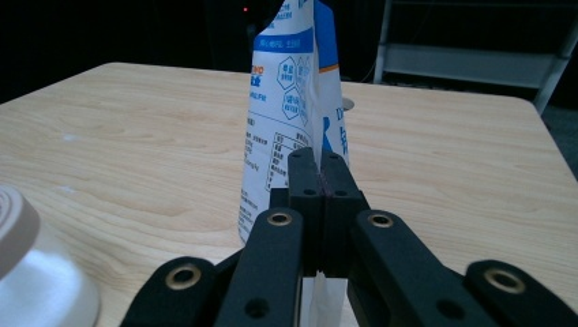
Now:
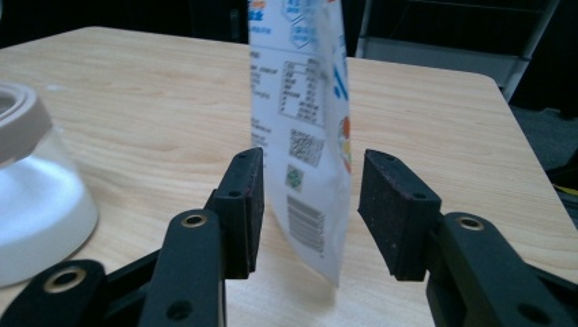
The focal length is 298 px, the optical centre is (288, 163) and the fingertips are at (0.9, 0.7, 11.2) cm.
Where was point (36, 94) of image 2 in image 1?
[21, 199]
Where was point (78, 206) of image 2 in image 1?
[74, 309]
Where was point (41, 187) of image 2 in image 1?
[37, 291]
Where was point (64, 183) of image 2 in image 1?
[61, 280]
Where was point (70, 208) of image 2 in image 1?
[65, 314]
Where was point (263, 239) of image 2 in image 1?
out of view
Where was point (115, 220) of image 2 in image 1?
[116, 310]
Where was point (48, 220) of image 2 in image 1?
out of view
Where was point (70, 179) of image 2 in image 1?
[68, 272]
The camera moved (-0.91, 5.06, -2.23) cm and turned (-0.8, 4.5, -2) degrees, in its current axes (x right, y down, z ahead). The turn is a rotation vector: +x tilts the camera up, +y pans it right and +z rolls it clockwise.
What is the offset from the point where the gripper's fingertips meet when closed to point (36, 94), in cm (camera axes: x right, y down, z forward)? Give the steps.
Match in image 1: (21, 199)
Lens distortion: small
Corrected for the turn = (21, 199) rotated by (0.8, -4.5, 2) degrees = (-25, 187)
Parallax in y = 187 - 94 = 93 px
Pixels from centre = 187 - 163 = 24 px
Depth = (focal length * move down - pixels from centre * move ahead) / parallax = (298 * 5.06 - 24 * (-2.23)) / 93 = (1507.88 - (-53.52)) / 93 = 1561.4 / 93 = 16.8 cm
Right of the camera ≈ -14.4 cm
Down from the camera ≈ -3.9 cm
From the fingertips = (right, down, depth) - fingertips = (-14.4, -3.9, 16.8) - (0.9, 0.7, 11.2) = (-15.3, -4.6, 5.6) cm
Is that point where the fingertips would close? no
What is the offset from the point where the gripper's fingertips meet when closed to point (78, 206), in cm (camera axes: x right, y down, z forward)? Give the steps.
Match in image 1: (74, 309)
Lens distortion: small
Corrected for the turn = (74, 309) rotated by (0.8, -4.5, 2) degrees = (33, 305)
Parallax in y = 305 - 206 = 99 px
Pixels from centre = 305 - 163 = 142 px
Depth = (focal length * move down - pixels from centre * move ahead) / parallax = (298 * 5.06 - 142 * (-2.23)) / 99 = (1507.88 - (-316.66)) / 99 = 1824.54 / 99 = 18.4 cm
Right of the camera ≈ -13.1 cm
Down from the camera ≈ 2.7 cm
From the fingertips = (right, down, depth) - fingertips = (-13.1, 2.7, 18.4) - (0.9, 0.7, 11.2) = (-14.0, 2.0, 7.2) cm
Is that point where the fingertips would close? no
